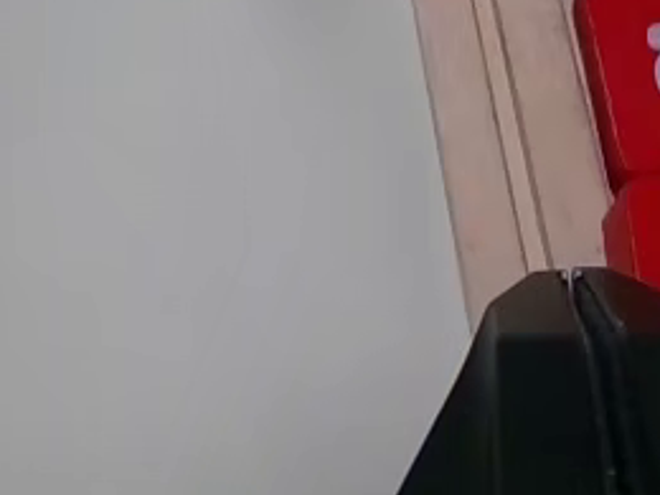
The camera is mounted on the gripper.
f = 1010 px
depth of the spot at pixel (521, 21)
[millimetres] 125 millimetres
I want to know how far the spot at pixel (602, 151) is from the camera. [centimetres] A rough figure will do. 12 centimetres
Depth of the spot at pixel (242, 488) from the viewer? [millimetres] 114 millimetres
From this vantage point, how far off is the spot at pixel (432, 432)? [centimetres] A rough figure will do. 8 centimetres
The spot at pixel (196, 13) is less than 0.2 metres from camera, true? yes
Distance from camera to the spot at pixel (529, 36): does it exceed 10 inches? no
